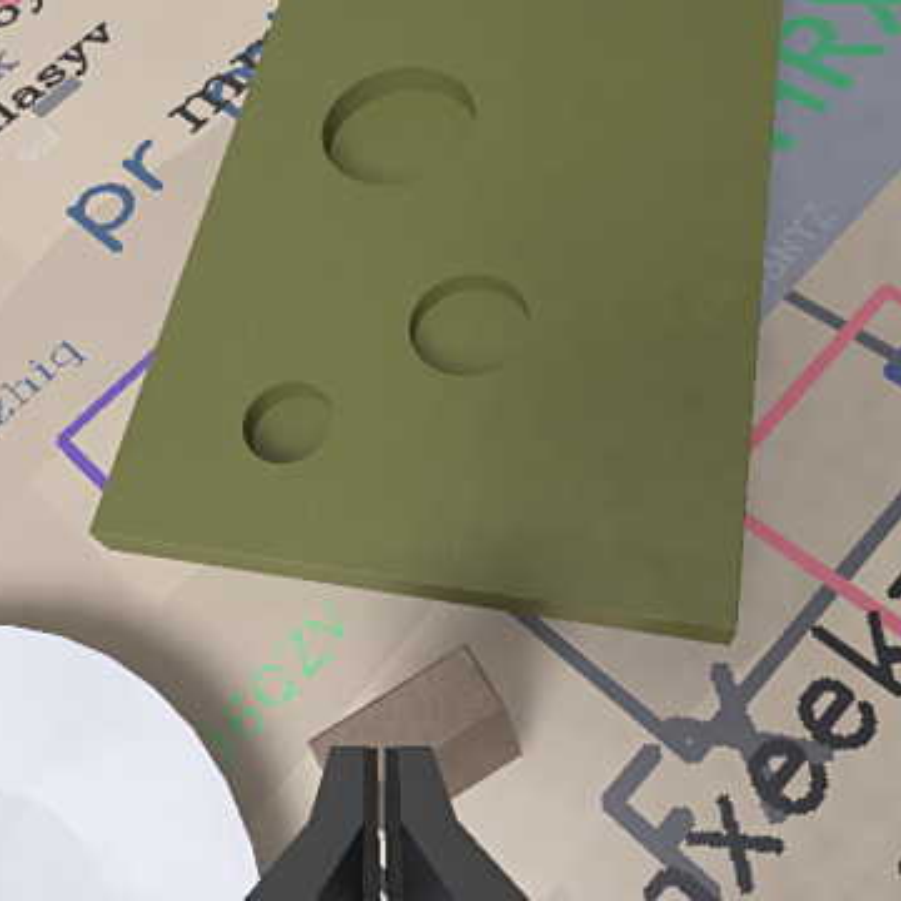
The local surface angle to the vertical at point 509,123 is 90°.
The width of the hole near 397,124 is 4.5 cm.
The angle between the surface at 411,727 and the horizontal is 0°.
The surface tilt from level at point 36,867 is 0°.
